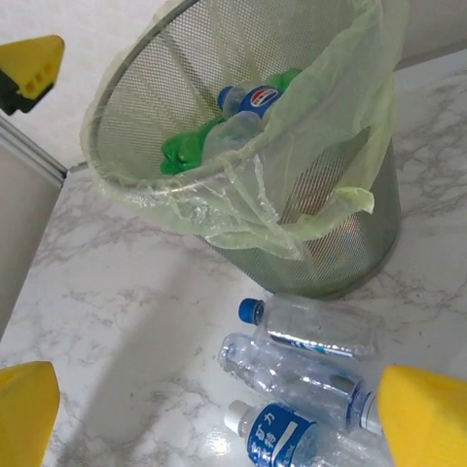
Considering only straight-line distance, is the blue-labelled bottle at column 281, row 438 more than 10 centimeters from the gripper's fingertips? -> yes
On which side of the gripper does the blue cap at column 251, row 308 appear in the picture, right or left? -> right
Down or up in the picture: which way must the blue cap at column 251, row 308 go to end up at the blue-labelled bottle? -> down
If the gripper travels 60 centimeters the way it's pointing, do its fingertips pass the point level with the blue cap at column 251, row 308? -> yes
